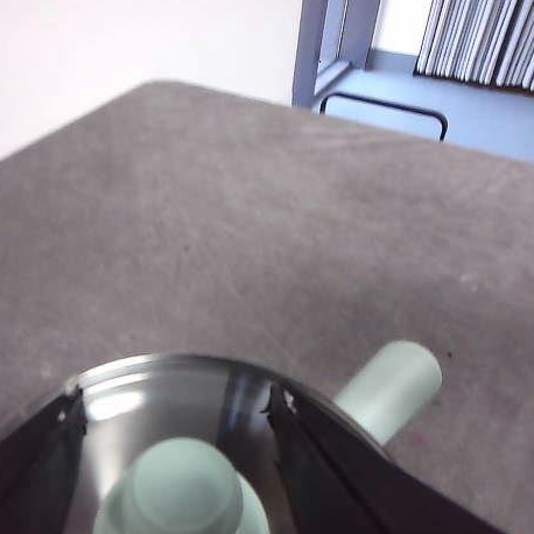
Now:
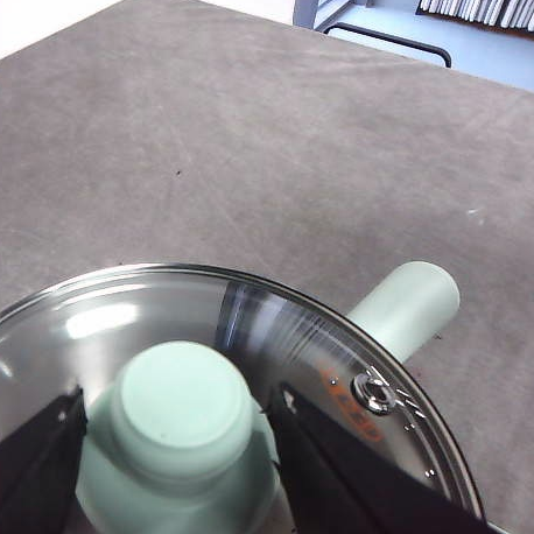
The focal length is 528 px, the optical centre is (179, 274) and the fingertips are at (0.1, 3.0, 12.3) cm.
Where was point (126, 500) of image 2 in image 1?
out of view
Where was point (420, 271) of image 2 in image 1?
[402, 352]
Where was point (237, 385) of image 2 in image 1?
[229, 480]
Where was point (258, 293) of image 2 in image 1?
[257, 380]
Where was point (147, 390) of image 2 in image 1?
[154, 485]
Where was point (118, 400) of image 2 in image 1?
[130, 493]
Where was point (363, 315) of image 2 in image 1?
[351, 396]
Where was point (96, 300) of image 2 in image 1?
[112, 392]
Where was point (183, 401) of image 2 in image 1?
[186, 496]
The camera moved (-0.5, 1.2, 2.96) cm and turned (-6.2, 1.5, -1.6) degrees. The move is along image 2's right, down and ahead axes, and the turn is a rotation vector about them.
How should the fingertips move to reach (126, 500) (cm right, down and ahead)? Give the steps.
Match in image 1: out of view, so can't triangulate
Depth by eye: about 10.9 cm
Right of the camera = (x - centre x) * depth / focal length = (126 - 179) * 10.9 / 528 = -1.1 cm
Down from the camera = (y - centre y) * depth / focal length = (500 - 274) * 10.9 / 528 = 4.7 cm
Offset = (right, down, depth) - fingertips = (-1.1, 4.7, 10.9) - (0.1, 3.0, 12.3) = (-1.2, 1.7, -1.4) cm
Between the fingers? maybe
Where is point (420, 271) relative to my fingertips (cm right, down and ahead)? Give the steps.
Match in image 1: (402, 352)
Lens distortion: small
With the camera's turn undone = (402, 352) rotated by (6.2, -1.5, 1.6) degrees = (382, 300)
Disparity in x = 382 - 420 = -38 px
Pixels from centre = 382 - 179 = 203 px
Depth = (focal length * move right - pixels from centre * move ahead) / disparity = (528 * (-0.5) - 203 * 2.96) / (-38) = (-264 - 600.88) / (-38) = -864.88 / (-38) = 22.8 cm
Right of the camera = (x - centre x) * depth / focal length = (420 - 179) * 22.8 / 528 = 10.4 cm
Down from the camera = (y - centre y) * depth / focal length = (271 - 274) * 22.8 / 528 = -0.1 cm
Offset = (right, down, depth) - fingertips = (10.4, -0.1, 22.8) - (0.1, 3.0, 12.3) = (10.3, -3.1, 10.5) cm
Between the fingers? no
